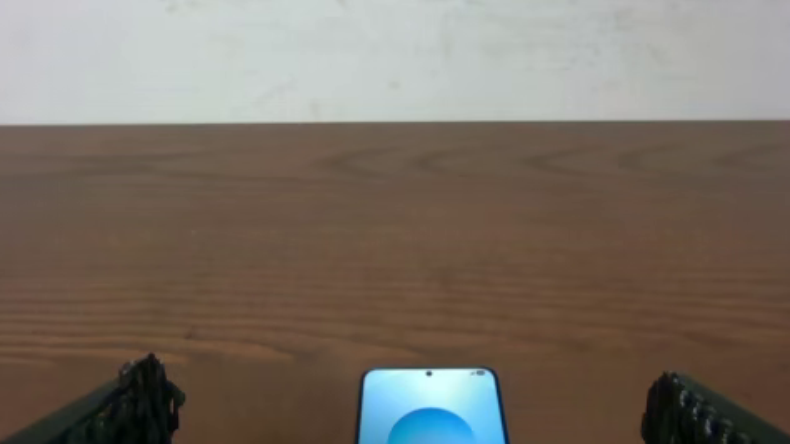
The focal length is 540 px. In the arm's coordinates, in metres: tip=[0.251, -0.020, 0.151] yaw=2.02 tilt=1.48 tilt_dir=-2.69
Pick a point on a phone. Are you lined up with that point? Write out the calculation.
Phone: at (435, 443)
Where the gripper would land if lowered straight down: below the picture
Error right in the picture ≈ 0.016 m
Error up in the picture ≈ 0.101 m
Picture right, in the arm's axes = (cos(yaw), sin(yaw)) = (cos(2.02), sin(2.02)) = (-0.434, 0.901)
Picture up, in the arm's axes = (-sin(yaw), cos(yaw)) = (-0.901, -0.434)
Move = error right × picture right + error up × picture up = 0.016 × (-0.434, 0.901) + 0.101 × (-0.901, -0.434) = (-0.098, -0.029) m
Goal = tip + move = (0.251, -0.020) + (-0.098, -0.029) = (0.153, -0.049) m
Distance to move = √((-0.098)² + (-0.029)²) = 0.102 m
Lined up (within 0.02 m)? 0.102 ≥ 0.02, so no
